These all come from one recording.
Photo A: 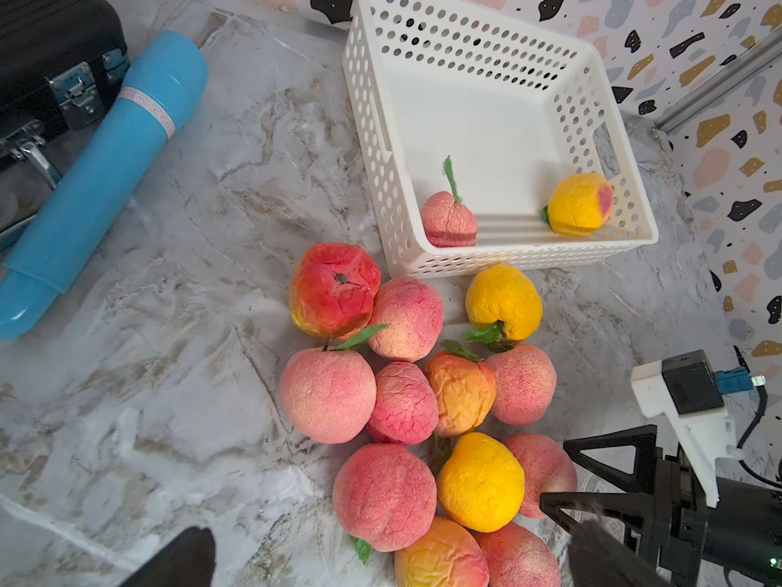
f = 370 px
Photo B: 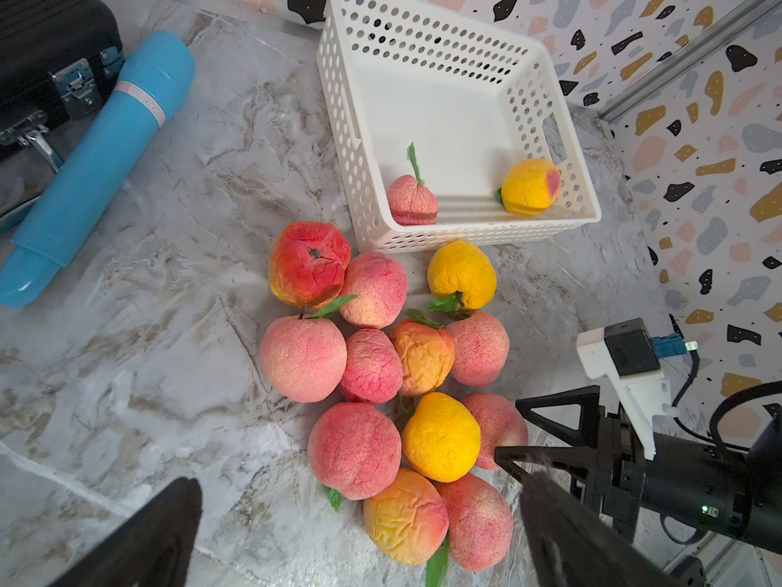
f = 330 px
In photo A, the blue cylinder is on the left.
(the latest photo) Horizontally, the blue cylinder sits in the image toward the left.
